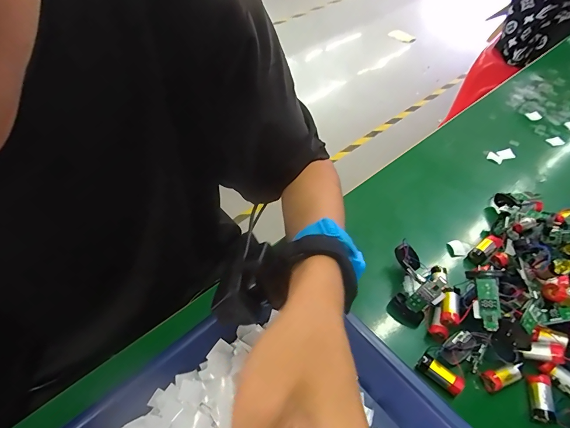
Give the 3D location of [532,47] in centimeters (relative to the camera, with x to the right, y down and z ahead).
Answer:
(74.6, -50.6, 108.8)

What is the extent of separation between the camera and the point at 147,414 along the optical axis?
0.910ft

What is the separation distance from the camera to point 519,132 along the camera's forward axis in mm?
529

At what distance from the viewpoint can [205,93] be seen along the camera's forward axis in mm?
258

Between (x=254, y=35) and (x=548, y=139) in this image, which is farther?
(x=548, y=139)

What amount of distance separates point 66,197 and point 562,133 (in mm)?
647

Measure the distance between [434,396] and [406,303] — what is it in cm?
8.3

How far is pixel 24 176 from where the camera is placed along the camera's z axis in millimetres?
283

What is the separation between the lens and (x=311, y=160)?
0.359 metres

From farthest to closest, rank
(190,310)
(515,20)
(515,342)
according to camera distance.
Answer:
(515,20), (190,310), (515,342)

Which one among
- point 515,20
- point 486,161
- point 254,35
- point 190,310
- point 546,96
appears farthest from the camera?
point 515,20

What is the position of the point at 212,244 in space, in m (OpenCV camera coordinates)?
(-0.091, 0.038, 0.437)

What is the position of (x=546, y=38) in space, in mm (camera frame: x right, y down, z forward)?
(761, -513, 1051)

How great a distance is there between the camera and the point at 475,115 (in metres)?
0.556

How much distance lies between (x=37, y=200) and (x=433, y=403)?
35.9cm

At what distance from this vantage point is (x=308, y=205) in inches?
12.80

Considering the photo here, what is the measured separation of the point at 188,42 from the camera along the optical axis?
0.228 m

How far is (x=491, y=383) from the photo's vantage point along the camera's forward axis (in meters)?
0.304

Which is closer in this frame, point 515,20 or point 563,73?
point 563,73

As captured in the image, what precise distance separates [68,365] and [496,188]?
0.528m

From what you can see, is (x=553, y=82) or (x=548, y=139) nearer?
(x=548, y=139)

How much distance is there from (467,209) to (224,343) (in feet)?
1.080

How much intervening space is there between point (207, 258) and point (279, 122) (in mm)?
211
